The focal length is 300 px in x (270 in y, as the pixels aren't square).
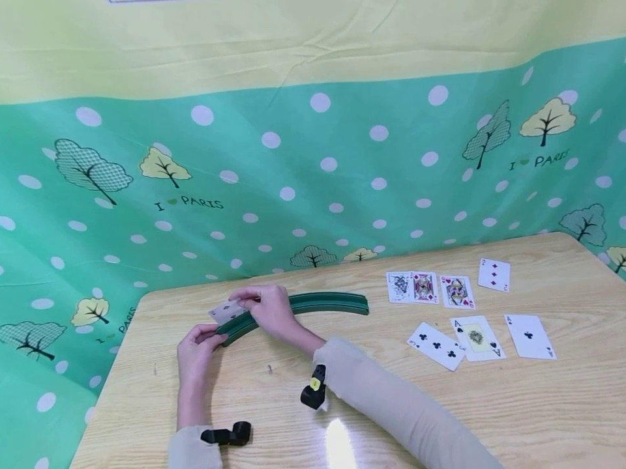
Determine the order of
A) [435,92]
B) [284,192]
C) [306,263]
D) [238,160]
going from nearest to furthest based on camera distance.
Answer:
[435,92] → [238,160] → [284,192] → [306,263]

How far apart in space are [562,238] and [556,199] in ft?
0.388

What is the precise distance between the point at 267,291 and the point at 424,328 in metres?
0.299

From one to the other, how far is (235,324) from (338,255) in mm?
261

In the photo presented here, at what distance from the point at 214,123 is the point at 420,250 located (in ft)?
1.686

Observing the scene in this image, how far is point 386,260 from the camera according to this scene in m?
0.689

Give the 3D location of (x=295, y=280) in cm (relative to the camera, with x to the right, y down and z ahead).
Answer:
(-3.9, 11.5, 68.0)

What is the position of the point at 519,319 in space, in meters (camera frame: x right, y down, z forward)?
(0.374, 0.170, 0.541)

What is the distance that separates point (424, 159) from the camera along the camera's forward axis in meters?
0.469

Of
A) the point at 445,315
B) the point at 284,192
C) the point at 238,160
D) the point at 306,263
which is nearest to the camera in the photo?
the point at 238,160

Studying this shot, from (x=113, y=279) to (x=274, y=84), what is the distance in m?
0.543

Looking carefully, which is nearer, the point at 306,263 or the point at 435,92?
the point at 435,92

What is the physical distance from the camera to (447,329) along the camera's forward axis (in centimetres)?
54.6

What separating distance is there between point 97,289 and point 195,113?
45.8 centimetres

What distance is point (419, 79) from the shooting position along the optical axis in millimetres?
388

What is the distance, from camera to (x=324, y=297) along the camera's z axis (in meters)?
0.584

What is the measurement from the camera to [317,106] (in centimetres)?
41.4

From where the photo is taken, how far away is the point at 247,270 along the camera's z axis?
68.7 cm

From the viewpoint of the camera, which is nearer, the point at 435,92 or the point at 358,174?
the point at 435,92

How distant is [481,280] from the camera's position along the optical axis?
24.19 inches

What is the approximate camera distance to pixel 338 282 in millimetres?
661

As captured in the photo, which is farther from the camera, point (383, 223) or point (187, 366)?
point (383, 223)

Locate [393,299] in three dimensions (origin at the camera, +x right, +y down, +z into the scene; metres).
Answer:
(0.163, 0.145, 0.607)
